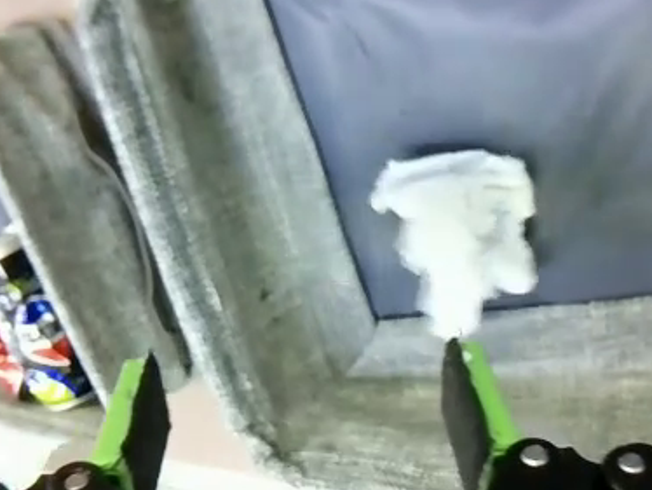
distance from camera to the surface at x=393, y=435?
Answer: approximately 10.1 in
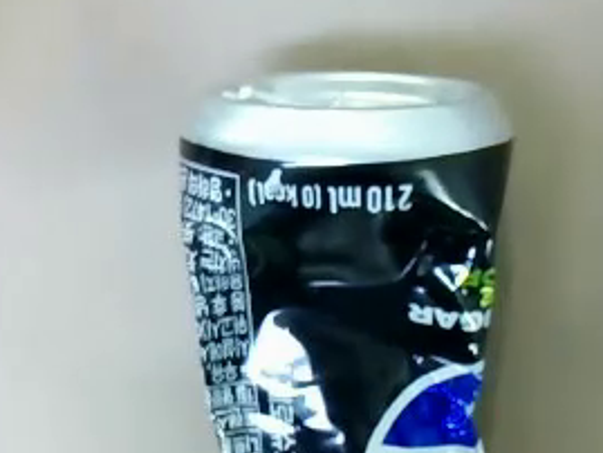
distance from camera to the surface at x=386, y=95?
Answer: approximately 4.3 in
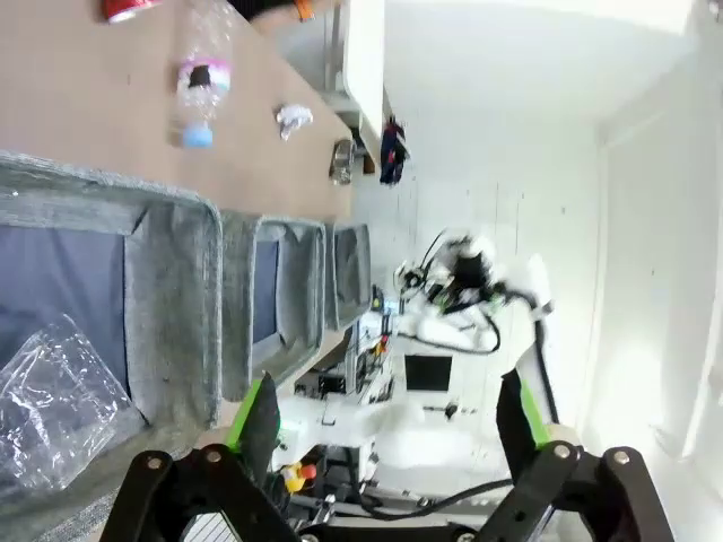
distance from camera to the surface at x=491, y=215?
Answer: approximately 147.2 in
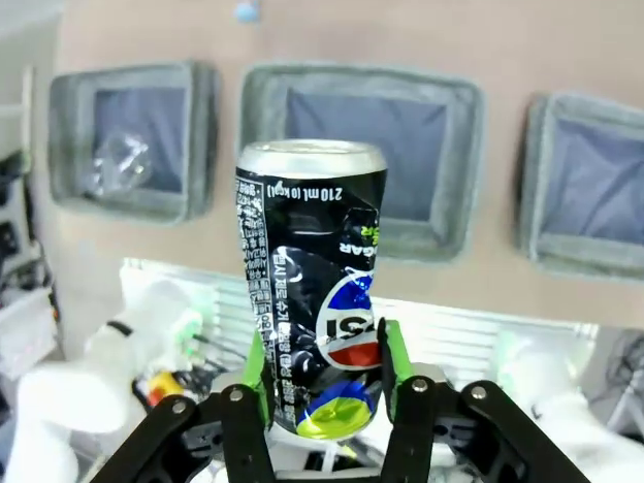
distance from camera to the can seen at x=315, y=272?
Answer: approximately 4.3 in
